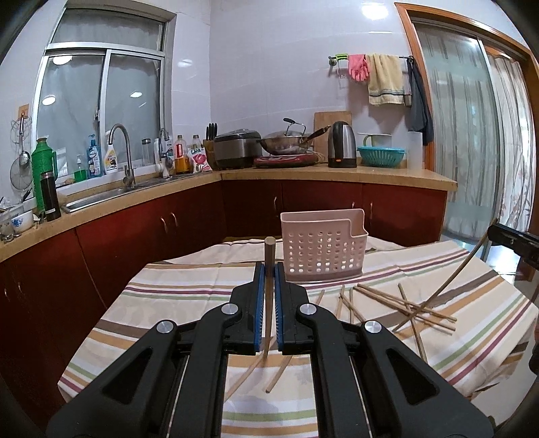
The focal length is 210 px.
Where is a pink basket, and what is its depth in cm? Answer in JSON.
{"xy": [323, 248], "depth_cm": 40.6}
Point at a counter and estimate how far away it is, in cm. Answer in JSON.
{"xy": [175, 296], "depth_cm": 39.9}
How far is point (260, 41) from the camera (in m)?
1.235
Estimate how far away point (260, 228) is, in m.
1.069
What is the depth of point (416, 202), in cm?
67.0
